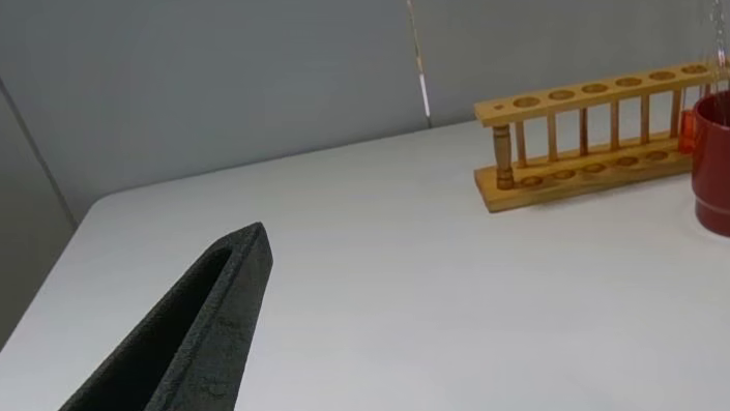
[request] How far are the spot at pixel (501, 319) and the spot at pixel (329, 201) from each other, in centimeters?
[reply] 24.3 centimetres
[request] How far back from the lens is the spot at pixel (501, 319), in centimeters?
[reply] 43.3 centimetres
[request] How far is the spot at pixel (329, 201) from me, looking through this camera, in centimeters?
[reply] 62.9 centimetres
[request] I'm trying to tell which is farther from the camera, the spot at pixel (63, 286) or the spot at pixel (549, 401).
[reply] the spot at pixel (63, 286)
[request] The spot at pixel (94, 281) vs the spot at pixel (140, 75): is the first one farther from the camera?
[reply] no
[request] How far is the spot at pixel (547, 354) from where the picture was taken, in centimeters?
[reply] 39.4 centimetres
